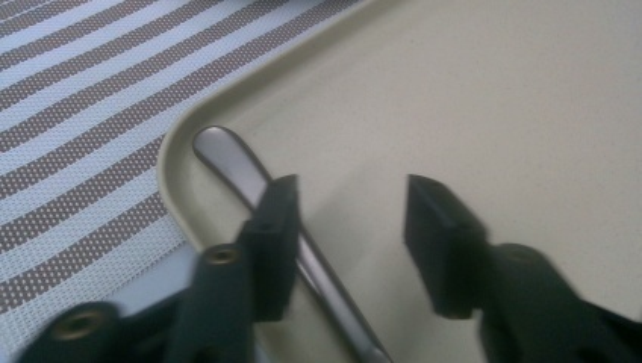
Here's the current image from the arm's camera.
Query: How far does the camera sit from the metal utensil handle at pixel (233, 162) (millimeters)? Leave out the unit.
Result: 138
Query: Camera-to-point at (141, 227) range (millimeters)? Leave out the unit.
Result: 130
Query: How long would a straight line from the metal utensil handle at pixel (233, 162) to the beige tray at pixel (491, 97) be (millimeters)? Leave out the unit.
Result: 123
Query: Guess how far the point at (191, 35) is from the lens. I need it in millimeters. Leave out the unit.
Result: 169
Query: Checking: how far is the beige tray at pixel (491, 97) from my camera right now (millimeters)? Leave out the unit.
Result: 155
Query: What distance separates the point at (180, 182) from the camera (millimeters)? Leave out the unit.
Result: 131
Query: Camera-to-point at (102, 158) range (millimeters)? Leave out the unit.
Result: 141
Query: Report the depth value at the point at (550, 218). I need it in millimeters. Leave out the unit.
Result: 134
